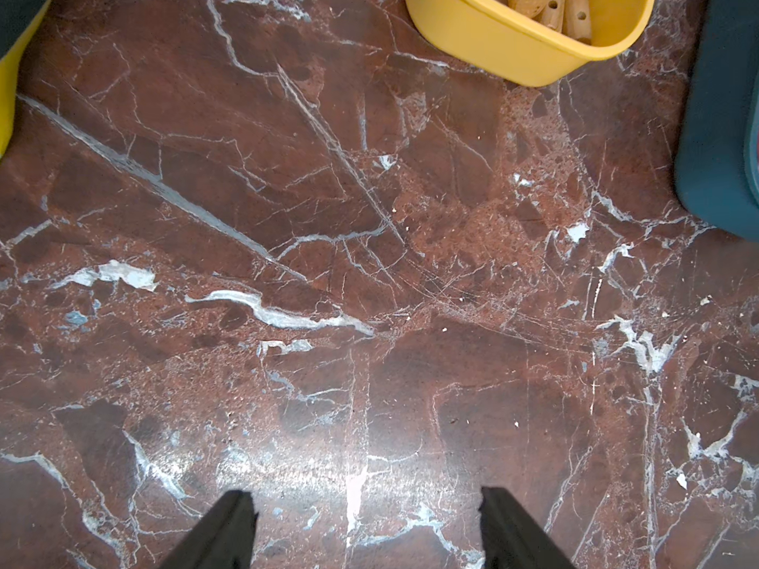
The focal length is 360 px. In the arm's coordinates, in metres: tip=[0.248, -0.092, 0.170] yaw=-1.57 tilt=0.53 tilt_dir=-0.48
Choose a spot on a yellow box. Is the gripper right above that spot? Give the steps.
Yellow box: pixel (466, 22)
Where the gripper would land: (304, 379)
Offset right in the image ≈ 0.095 m
Offset up in the image ≈ 0.212 m
Image right, in the arm's axes = (cos(yaw), sin(yaw)) = (cos(-1.57), sin(-1.57)) = (0.001, -1.000)
Image up, in the arm's axes = (-sin(yaw), cos(yaw)) = (1.000, 0.001)
Move = offset right × image right + offset up × image up = 0.095 × (0.001, -1.000) + 0.212 × (1.000, 0.001) = (0.212, -0.095) m
Target = tip + move = (0.248, -0.092) + (0.212, -0.095) = (0.460, -0.187) m
Length of the move = √(0.212² + (-0.095)²) = 0.232 m
Lined up (within 0.02 m)? 0.232 ≥ 0.02, so no
